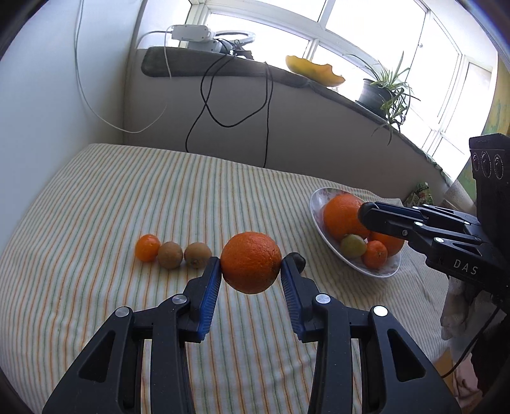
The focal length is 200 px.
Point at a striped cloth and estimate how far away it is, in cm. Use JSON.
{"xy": [209, 194], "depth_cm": 26.0}
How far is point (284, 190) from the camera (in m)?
0.321
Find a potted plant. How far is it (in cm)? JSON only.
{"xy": [386, 95], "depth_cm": 40.4}
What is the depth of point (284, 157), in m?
0.558
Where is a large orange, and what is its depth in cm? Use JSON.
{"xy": [250, 260], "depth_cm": 9.8}
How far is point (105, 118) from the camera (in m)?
0.320
